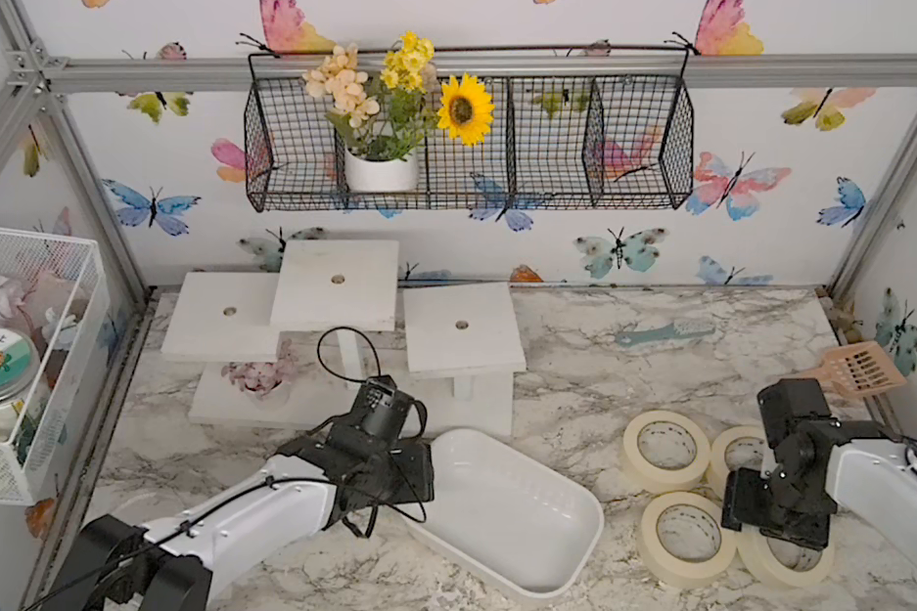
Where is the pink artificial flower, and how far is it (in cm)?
(256, 376), 98.8 cm
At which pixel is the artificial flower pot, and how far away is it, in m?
(387, 105), 0.880 m
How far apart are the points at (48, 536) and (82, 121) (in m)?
0.574
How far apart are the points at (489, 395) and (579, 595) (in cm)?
31.0
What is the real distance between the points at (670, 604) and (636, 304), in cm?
50.5
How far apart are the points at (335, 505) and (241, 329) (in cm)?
41.1
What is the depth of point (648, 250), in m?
1.219
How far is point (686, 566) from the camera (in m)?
0.903
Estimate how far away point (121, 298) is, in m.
1.222
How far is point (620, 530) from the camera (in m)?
0.960
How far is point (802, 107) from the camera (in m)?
1.020
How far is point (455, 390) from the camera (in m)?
1.066
